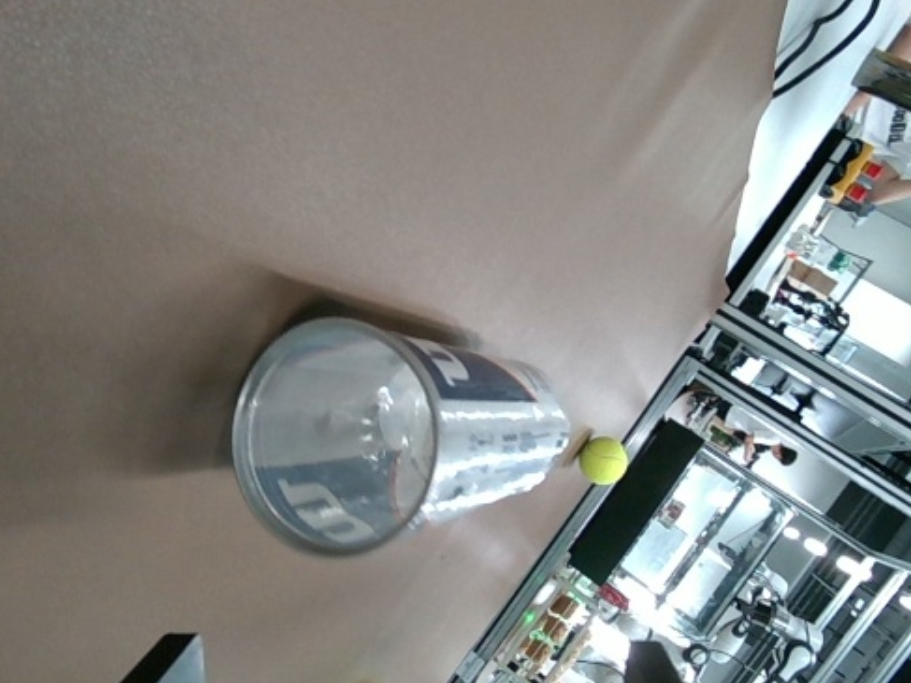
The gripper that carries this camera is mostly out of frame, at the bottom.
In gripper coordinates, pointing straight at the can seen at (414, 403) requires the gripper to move up.
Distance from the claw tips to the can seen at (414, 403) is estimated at 3.7 inches.
